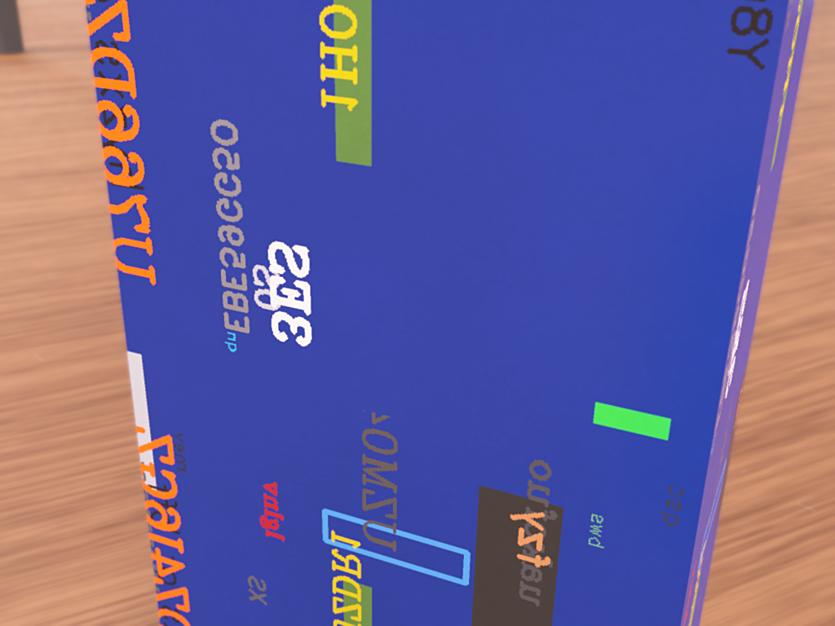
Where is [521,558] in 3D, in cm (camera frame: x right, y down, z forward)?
(1.5, 3.7, 14.8)

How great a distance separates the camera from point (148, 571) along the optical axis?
0.263 meters

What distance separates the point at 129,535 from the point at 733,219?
21.1 cm

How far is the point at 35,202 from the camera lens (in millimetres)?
520

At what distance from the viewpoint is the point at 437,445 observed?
146 mm

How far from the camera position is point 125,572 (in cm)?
26.3

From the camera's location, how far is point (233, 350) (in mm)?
155

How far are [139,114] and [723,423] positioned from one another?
96 mm

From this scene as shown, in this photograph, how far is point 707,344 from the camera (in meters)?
0.123

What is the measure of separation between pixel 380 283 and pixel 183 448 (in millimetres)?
53

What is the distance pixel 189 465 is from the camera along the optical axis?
16.9 centimetres

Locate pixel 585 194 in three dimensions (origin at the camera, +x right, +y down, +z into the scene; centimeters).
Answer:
(2.1, -1.4, 12.2)

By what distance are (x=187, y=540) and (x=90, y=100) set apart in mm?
603

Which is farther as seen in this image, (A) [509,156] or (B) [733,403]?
(B) [733,403]

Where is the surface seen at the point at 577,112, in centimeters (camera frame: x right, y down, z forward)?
(1.9, -2.4, 11.8)

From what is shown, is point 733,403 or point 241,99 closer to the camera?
point 241,99

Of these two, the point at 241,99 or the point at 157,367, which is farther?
the point at 157,367

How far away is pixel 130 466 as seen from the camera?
0.306m

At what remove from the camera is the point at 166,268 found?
154mm

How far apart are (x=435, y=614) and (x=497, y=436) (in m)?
0.037
